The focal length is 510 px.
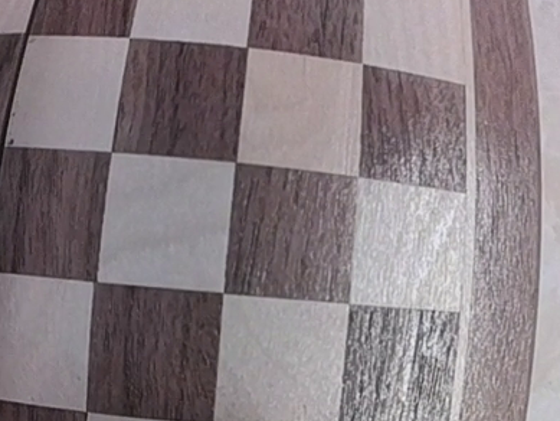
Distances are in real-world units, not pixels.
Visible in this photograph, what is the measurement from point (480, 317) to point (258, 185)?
0.07 metres

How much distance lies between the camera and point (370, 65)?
12.9 centimetres

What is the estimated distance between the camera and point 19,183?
11.1 centimetres

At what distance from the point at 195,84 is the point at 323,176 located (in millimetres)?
38

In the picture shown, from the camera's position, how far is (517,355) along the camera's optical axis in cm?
12.3

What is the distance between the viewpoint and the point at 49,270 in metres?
0.11

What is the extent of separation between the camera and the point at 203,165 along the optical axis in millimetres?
118

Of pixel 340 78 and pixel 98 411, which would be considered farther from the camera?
pixel 340 78

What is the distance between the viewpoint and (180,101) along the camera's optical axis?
4.72 inches

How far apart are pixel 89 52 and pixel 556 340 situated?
167 millimetres

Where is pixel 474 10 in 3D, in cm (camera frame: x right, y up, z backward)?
(5.8, 6.0, -13.7)

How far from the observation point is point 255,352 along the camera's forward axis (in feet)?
0.37

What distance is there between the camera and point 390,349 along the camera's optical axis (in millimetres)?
118

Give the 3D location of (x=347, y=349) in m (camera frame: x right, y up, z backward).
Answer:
(0.016, -0.032, -0.116)

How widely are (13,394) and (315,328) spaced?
7.4cm

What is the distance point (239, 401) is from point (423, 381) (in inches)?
1.80

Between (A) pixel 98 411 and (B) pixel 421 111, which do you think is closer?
(A) pixel 98 411

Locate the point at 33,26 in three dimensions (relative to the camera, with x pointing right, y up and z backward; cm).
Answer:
(-6.4, 5.0, -11.8)

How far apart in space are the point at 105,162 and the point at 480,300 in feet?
0.33

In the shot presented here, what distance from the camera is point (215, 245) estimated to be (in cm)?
11.6
